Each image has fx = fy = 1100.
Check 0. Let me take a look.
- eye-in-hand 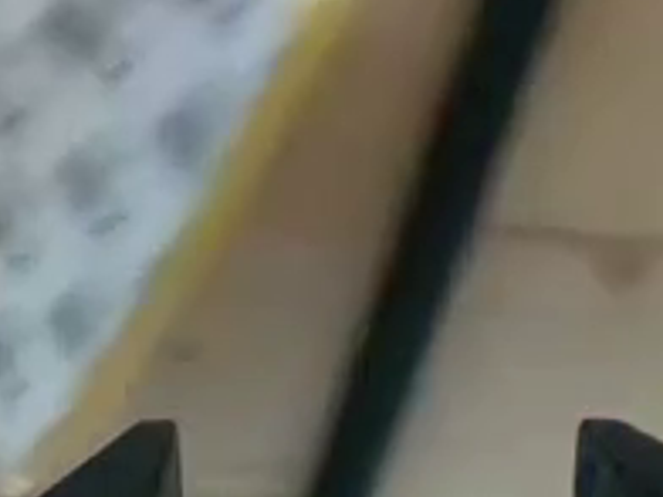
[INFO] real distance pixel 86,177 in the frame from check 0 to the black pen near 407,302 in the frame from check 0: 1.8 inches.
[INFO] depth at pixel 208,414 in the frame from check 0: 6.4 inches.
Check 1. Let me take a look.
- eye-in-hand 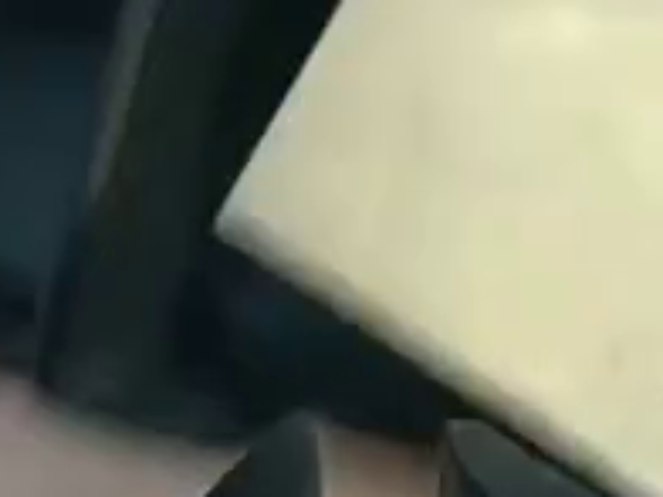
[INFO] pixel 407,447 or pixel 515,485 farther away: Pixel 407,447.
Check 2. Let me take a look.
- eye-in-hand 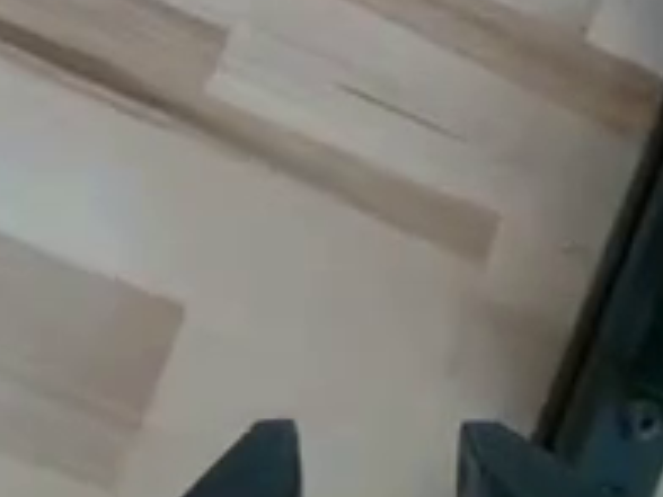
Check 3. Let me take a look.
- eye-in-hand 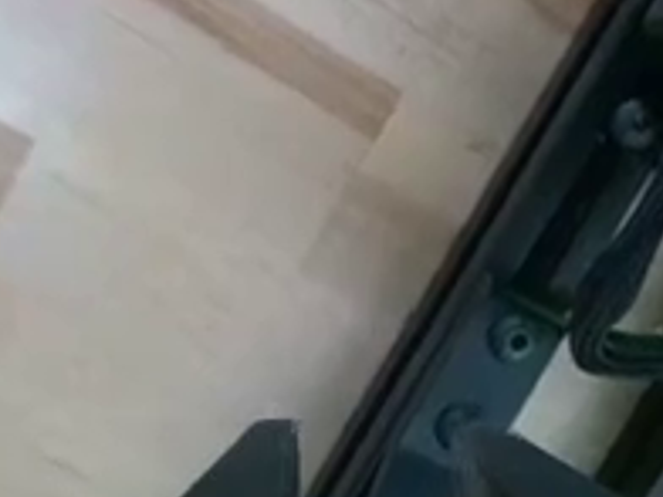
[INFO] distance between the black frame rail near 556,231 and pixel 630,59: 1.3 inches.
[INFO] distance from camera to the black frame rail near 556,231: 8.3 inches.
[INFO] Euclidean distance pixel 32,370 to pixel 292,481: 5.5 inches.
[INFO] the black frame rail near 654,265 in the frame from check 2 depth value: 9.2 inches.
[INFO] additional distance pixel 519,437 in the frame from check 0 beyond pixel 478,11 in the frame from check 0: 0.9 inches.
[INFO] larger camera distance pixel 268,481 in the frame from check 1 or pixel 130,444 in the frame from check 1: Pixel 130,444 in the frame from check 1.
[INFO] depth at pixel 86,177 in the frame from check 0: 5.9 inches.
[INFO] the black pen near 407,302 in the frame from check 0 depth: 5.9 inches.
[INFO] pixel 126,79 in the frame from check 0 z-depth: 5.7 inches.
